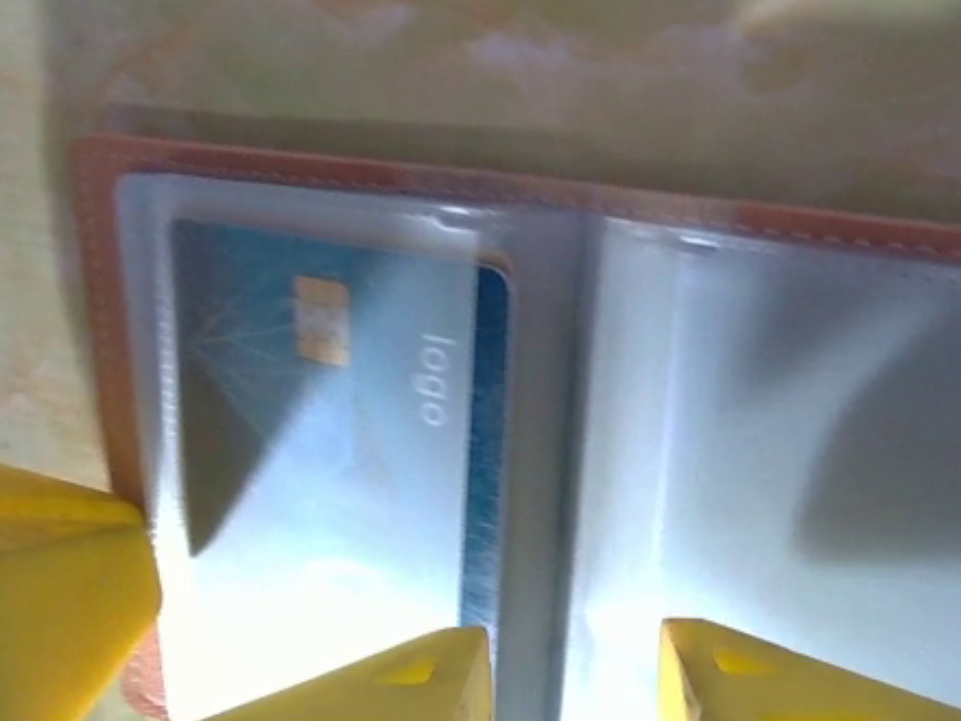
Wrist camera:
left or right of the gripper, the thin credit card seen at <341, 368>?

Left.

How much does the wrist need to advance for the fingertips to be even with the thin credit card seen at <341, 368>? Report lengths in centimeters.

Approx. 2.8cm.

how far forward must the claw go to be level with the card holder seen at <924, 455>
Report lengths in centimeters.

Approx. 0.6cm.

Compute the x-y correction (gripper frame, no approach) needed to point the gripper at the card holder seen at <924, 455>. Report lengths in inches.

1.4in to the right and 0.9in up.

